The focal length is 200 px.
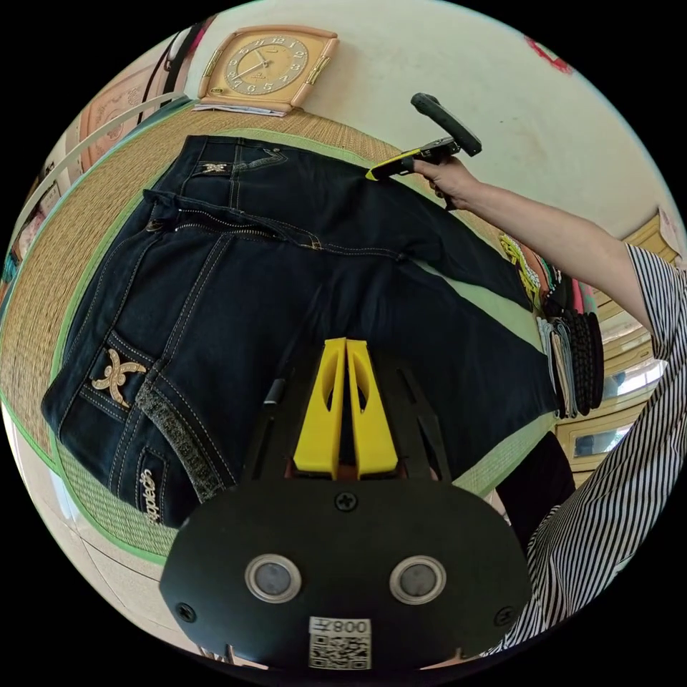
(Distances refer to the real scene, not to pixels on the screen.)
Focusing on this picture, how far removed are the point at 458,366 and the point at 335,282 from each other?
8.95 inches

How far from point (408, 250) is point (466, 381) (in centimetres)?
23.6

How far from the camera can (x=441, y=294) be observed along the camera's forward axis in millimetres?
314

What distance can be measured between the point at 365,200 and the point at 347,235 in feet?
0.409

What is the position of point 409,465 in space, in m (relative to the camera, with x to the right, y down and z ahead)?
(0.021, 0.039, 0.060)

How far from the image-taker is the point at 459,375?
0.954 ft

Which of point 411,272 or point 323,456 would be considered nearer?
point 323,456

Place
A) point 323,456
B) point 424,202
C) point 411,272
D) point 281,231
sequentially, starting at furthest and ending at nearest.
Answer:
1. point 424,202
2. point 411,272
3. point 281,231
4. point 323,456

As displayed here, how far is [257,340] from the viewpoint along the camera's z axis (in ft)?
0.561

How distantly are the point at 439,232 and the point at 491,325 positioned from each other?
239 millimetres

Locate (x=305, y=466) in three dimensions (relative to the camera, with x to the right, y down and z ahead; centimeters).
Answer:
(-1.4, 3.9, 6.1)

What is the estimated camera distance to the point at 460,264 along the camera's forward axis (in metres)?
0.387

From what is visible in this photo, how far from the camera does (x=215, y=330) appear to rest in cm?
15.2

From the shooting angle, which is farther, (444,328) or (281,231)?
(444,328)

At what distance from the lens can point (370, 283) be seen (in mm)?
246

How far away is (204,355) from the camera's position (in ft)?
0.465

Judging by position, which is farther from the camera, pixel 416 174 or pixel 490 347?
pixel 416 174

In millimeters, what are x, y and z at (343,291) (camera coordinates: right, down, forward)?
(-5, -68, 227)

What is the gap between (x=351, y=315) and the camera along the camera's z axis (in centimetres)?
22.7

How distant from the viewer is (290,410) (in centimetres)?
7.9

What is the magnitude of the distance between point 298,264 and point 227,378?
139mm

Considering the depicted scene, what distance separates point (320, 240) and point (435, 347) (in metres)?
0.215

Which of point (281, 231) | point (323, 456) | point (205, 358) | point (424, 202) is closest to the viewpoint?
point (323, 456)
